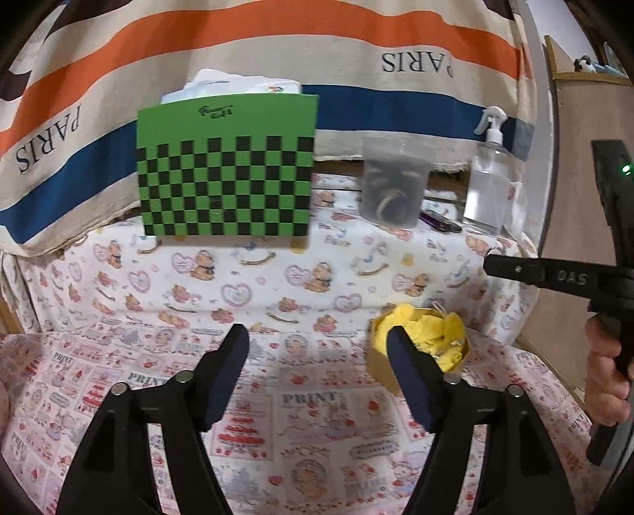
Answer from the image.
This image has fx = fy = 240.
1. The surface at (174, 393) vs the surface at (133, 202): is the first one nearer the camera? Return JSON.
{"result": true}
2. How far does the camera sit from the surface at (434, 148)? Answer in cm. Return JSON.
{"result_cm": 29}
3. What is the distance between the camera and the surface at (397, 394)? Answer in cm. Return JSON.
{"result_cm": 22}
